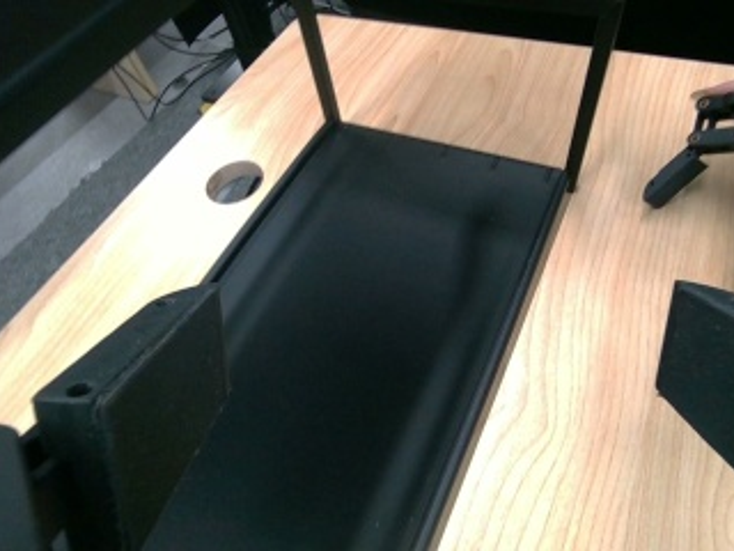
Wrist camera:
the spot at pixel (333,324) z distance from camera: 0.289 m
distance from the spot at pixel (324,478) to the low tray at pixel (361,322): 0.086 m
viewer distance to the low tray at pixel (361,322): 0.287 m
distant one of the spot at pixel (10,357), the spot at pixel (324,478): The spot at pixel (10,357)
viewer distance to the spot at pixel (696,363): 0.085 m
